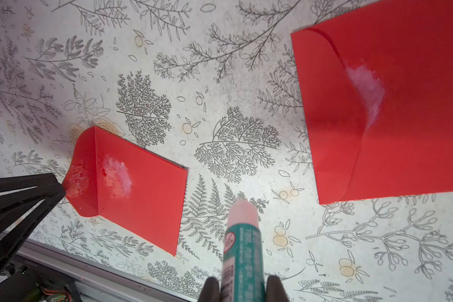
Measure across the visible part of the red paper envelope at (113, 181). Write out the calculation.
True size: about 12.0 cm
Endpoints: (71, 163), (181, 211)
Apparent size = sqrt((181 - 71)^2 + (211 - 163)^2) = 120 px
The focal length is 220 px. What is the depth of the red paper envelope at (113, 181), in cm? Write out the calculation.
Depth = focal length * true size / apparent size = 220 * 12.0 / 120 = 22.0 cm
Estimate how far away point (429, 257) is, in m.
0.148
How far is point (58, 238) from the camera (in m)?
0.303
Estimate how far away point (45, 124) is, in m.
0.232
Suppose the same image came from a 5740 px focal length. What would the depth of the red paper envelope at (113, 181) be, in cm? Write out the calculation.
Depth = focal length * true size / apparent size = 5740 * 12.0 / 120 = 574.0 cm
